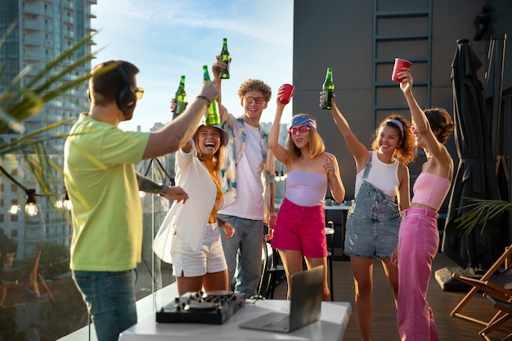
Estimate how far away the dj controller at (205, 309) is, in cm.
192.7
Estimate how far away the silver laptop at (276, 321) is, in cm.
187.1
